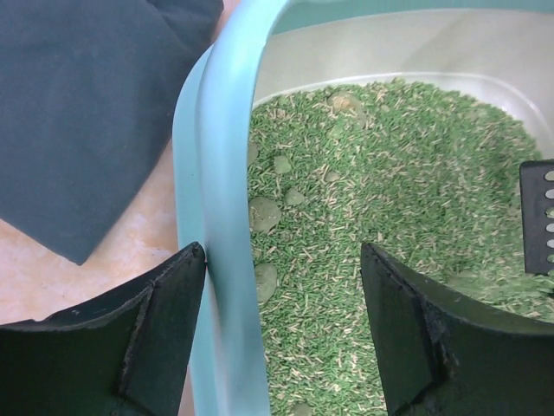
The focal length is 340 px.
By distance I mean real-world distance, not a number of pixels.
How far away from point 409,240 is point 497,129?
0.13 meters

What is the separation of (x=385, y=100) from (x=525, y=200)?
0.442ft

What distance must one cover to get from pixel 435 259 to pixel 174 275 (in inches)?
9.25

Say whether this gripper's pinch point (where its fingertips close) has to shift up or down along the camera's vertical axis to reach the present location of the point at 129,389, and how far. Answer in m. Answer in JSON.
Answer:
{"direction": "down", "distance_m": 0.022}

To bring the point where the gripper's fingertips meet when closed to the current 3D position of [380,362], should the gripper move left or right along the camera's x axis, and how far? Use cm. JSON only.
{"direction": "right", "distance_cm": 3.4}

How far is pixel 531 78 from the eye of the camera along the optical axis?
0.917 ft

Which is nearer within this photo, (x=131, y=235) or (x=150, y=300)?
(x=150, y=300)

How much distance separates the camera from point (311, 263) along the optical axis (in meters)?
0.26

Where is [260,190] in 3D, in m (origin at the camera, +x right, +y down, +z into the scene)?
(-0.016, -0.014, 0.259)

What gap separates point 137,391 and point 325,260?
197 mm

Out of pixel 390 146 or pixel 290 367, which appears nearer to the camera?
pixel 290 367

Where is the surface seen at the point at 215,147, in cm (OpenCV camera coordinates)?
(-2.5, -2.3, 12.6)

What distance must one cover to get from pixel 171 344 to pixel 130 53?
0.22m

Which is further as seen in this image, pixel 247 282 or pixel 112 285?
pixel 112 285

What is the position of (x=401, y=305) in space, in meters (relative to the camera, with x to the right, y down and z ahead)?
(0.035, 0.028, 0.098)

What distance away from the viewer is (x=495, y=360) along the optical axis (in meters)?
0.06

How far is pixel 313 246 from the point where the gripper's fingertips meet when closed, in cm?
11.6

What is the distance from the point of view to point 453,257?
0.28m

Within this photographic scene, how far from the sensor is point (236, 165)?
12.7 cm

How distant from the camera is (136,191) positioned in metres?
0.27

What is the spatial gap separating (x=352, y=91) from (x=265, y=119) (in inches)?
3.08

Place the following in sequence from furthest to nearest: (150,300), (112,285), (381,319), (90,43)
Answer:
(112,285) → (90,43) → (381,319) → (150,300)

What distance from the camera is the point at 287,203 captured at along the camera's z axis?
26.1cm

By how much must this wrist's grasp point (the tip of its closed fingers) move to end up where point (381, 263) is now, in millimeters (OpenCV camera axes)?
(34, 0, -30)

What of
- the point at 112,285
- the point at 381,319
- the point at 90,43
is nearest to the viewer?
the point at 381,319

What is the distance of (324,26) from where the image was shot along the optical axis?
0.21 m

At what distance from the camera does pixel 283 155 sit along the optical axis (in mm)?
262
